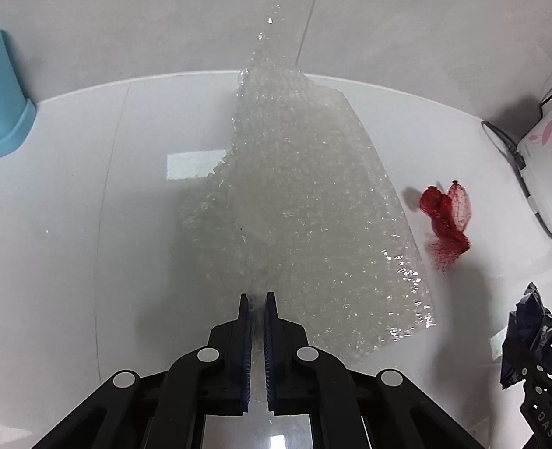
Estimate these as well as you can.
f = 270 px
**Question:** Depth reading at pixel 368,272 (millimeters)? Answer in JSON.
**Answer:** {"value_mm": 193}

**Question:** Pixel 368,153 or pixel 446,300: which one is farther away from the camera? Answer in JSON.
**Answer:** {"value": "pixel 368,153"}

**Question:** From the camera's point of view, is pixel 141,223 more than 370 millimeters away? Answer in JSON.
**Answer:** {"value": false}

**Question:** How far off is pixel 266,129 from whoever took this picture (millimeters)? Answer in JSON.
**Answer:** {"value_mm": 236}

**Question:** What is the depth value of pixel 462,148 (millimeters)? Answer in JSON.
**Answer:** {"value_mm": 318}

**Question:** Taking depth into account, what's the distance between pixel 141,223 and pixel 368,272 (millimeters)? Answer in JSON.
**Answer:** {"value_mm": 171}

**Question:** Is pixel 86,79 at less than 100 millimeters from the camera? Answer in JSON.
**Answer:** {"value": false}

